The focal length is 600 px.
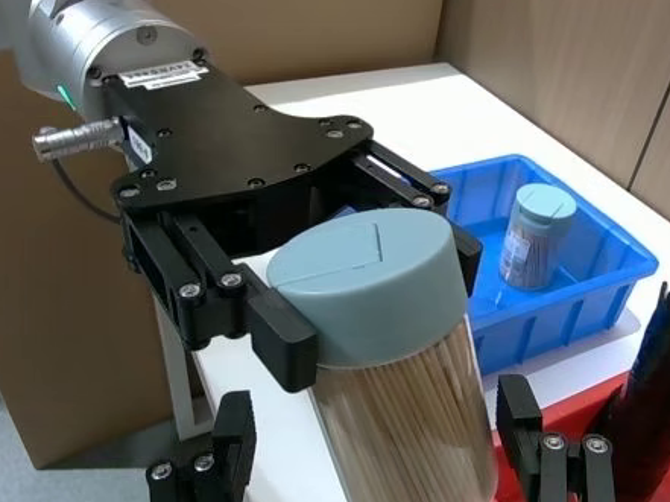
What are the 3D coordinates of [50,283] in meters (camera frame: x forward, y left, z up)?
(0.831, 0.385, -0.043)

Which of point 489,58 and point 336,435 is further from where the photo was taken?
point 489,58

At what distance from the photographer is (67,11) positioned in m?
0.242

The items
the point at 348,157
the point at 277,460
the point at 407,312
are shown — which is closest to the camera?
the point at 407,312

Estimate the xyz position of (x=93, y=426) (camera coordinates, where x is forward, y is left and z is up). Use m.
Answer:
(1.054, 0.410, -0.298)

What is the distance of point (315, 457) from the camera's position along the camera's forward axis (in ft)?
1.278

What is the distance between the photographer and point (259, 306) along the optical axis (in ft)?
0.461

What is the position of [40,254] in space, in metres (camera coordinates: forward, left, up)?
(0.796, 0.383, -0.004)

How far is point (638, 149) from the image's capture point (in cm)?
62.7

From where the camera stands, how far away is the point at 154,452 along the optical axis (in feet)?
3.546

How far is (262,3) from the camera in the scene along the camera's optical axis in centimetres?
74.4

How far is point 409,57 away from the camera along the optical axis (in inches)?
34.98

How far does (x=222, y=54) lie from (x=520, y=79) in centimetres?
39.0

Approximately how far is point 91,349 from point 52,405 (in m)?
0.128

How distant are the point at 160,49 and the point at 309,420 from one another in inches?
10.51

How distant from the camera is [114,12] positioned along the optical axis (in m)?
0.231

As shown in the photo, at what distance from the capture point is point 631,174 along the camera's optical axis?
0.644 meters

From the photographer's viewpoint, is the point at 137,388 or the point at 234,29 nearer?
the point at 234,29

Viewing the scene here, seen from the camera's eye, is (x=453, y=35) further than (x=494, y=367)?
Yes

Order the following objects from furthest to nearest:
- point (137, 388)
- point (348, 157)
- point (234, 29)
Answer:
point (137, 388)
point (234, 29)
point (348, 157)

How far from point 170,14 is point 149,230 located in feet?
2.063

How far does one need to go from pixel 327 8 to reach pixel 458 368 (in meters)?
0.725

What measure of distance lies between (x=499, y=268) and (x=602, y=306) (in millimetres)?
101
